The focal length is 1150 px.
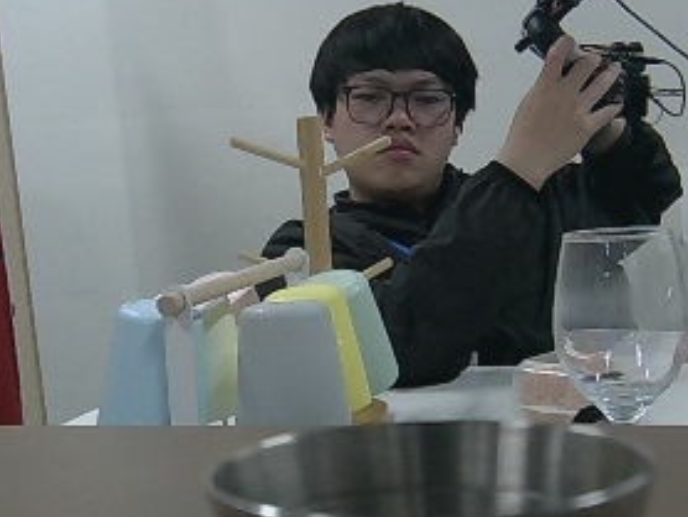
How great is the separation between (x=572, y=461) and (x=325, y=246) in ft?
3.182

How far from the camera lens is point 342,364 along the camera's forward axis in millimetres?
735

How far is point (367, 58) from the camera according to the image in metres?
1.385

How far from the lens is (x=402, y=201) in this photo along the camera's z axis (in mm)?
1429

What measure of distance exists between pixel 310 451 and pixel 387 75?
1.266 meters

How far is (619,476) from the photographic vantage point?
0.123m

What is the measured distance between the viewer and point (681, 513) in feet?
1.457

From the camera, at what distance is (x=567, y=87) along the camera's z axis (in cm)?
115.9

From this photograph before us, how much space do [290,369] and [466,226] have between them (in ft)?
1.651

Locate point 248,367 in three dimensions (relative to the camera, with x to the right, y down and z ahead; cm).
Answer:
(-5.9, 6.8, 71.0)

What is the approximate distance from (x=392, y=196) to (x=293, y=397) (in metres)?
0.741

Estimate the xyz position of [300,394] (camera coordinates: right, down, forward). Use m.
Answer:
(-0.027, 0.084, 0.706)

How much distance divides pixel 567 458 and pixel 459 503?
1.5 centimetres

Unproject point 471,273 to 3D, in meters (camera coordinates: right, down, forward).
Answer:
(0.130, 0.015, 1.172)

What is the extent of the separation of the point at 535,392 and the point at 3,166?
4.262ft

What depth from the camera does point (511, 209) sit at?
1168 mm

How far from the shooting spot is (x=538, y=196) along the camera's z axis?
119.1 centimetres

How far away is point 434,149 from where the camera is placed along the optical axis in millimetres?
1409
